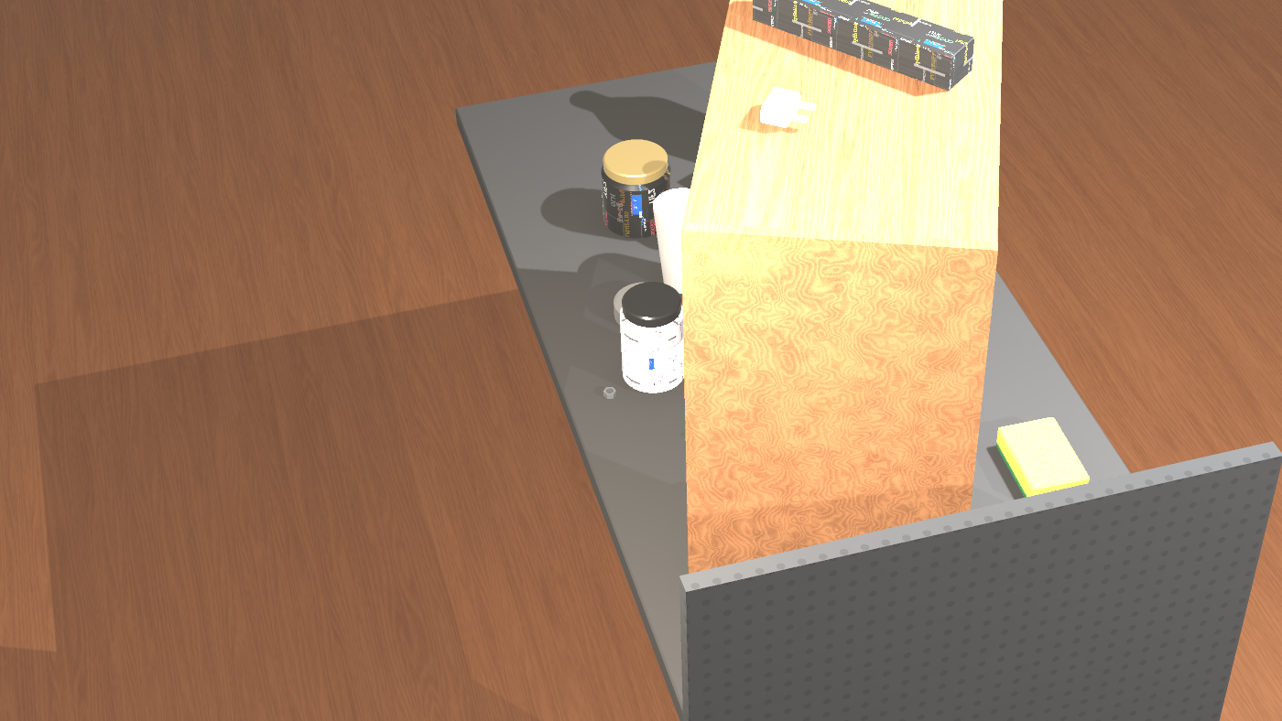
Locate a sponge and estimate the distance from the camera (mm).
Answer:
(1039, 457), 2201 mm

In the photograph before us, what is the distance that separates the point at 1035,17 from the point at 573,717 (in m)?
2.174

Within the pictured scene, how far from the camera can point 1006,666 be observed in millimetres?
1992

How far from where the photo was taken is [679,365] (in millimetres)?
2323

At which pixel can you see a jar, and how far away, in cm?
(652, 338), 227.7 cm

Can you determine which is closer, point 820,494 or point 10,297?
point 820,494

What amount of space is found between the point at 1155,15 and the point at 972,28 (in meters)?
2.671

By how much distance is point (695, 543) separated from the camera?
2074 millimetres

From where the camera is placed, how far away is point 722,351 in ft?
6.238

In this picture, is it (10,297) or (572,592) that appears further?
(10,297)

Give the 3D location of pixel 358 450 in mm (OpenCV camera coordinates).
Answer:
(-490, 157, 3578)

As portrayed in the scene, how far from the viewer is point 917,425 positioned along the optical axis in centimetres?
192.7

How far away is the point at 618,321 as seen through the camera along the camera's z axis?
2.429 meters

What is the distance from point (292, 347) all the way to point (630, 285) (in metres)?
1.478

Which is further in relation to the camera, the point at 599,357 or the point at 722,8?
the point at 722,8

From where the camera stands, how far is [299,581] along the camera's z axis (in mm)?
3349

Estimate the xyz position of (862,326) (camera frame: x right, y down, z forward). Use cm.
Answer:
(19.9, -3.1, 185.7)

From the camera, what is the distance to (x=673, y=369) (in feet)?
7.604

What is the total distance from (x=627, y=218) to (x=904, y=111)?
0.645 metres
